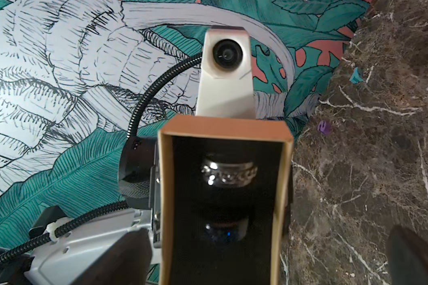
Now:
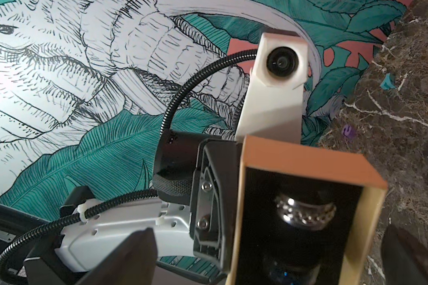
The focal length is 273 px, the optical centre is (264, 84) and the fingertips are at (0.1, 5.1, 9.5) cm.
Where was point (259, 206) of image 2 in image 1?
[188, 176]
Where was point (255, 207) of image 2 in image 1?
[184, 177]
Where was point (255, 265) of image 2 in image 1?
[188, 234]
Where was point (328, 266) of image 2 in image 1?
[260, 225]
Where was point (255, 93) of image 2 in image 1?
[205, 87]
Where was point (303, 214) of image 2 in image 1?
[223, 173]
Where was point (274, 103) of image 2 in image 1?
[225, 95]
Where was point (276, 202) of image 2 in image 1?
[201, 168]
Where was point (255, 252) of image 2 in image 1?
[187, 219]
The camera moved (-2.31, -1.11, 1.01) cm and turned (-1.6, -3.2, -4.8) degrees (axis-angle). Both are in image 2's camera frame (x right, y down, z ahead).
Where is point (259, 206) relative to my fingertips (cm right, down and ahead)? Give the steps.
In image 1: (188, 176)
Lens distortion: small
Corrected for the turn = (188, 176) rotated by (1.6, 3.2, 4.8) degrees = (198, 160)
Parallax in x = 198 - 259 = -61 px
Pixels from centre = 198 - 264 = -66 px
Depth = (focal length · move right - pixels from centre · move ahead) / parallax = (273 · (-2.31) - (-66) · 1.01) / (-61) = (-630.63 - (-66.66)) / (-61) = -563.97 / (-61) = 9.2 cm
Right of the camera ≈ -0.2 cm
Down from the camera ≈ 3.9 cm
From the fingertips = (right, down, depth) - fingertips = (-0.2, 3.9, 9.2) - (0.1, 5.1, 9.5) = (-0.3, -1.2, -0.3) cm
Between the fingers? maybe
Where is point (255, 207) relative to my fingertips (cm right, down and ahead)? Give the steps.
In image 1: (184, 177)
Lens distortion: small
Corrected for the turn = (184, 177) rotated by (1.6, 3.2, 4.8) degrees = (194, 161)
Parallax in x = 194 - 255 = -61 px
Pixels from centre = 194 - 264 = -70 px
Depth = (focal length · move right - pixels from centre · move ahead) / parallax = (273 · (-2.31) - (-70) · 1.01) / (-61) = (-630.63 - (-70.7)) / (-61) = -559.93 / (-61) = 9.2 cm
Right of the camera ≈ -0.3 cm
Down from the camera ≈ 3.9 cm
From the fingertips = (right, down, depth) - fingertips = (-0.3, 3.9, 9.2) - (0.1, 5.1, 9.5) = (-0.4, -1.2, -0.3) cm
Between the fingers? maybe
